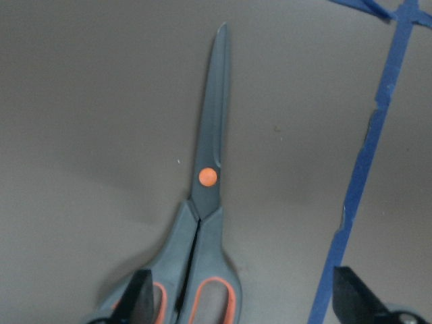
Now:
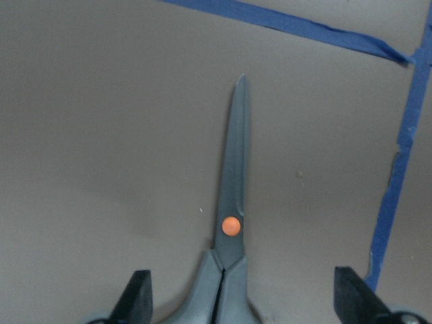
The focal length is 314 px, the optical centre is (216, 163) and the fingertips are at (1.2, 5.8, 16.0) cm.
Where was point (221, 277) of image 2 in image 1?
[197, 226]
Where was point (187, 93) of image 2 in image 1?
[168, 41]
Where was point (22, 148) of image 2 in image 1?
out of view
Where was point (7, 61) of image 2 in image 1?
out of view
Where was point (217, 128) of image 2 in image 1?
[196, 78]
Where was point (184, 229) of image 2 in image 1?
[161, 180]
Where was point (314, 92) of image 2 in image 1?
[296, 44]
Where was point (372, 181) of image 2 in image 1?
[349, 137]
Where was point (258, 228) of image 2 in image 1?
[235, 181]
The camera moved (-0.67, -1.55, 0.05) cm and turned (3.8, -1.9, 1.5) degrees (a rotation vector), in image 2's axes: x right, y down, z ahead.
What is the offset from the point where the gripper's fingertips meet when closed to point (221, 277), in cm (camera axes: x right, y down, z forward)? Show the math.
Match in image 1: (197, 226)
Lens distortion: small
Corrected for the turn = (197, 226) rotated by (-3.8, 1.9, -1.5) degrees = (209, 248)
Shift in y = 248 − 277 = -29 px
Pixels from centre = 248 − 163 = 85 px
Depth = (focal length × move down − pixels from centre × move ahead) ÷ shift = (314 × (-1.55) − 85 × 0.05) ÷ (-29) = (-486.7 − 4.25) ÷ (-29) = -490.95 ÷ (-29) = 16.9 cm
Right of the camera = (x − centre x) × depth ÷ focal length = (221 − 216) × 16.9 ÷ 314 = 0.3 cm
Down from the camera = (y − centre y) × depth ÷ focal length = (277 − 163) × 16.9 ÷ 314 = 6.1 cm
Offset = (right, down, depth) − fingertips = (0.3, 6.1, 16.9) − (1.2, 5.8, 16.0) = (-0.9, 0.3, 0.9) cm
Between the fingers? maybe
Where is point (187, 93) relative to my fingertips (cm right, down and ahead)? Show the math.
Match in image 1: (168, 41)
Lens distortion: small
Corrected for the turn = (168, 41) rotated by (-3.8, 1.9, -1.5) degrees = (177, 66)
Shift in y = 66 − 93 = -27 px
Pixels from centre = 66 − 163 = -97 px
Depth = (focal length × move down − pixels from centre × move ahead) ÷ shift = (314 × (-1.55) − (-97) × 0.05) ÷ (-27) = (-486.7 − (-4.85)) ÷ (-27) = -481.85 ÷ (-27) = 17.8 cm
Right of the camera = (x − centre x) × depth ÷ focal length = (187 − 216) × 17.8 ÷ 314 = -1.6 cm
Down from the camera = (y − centre y) × depth ÷ focal length = (93 − 163) × 17.8 ÷ 314 = -4.0 cm
Offset = (right, down, depth) − fingertips = (-1.6, -4.0, 17.8) − (1.2, 5.8, 16.0) = (-2.8, -9.8, 1.8) cm
Between the fingers? no
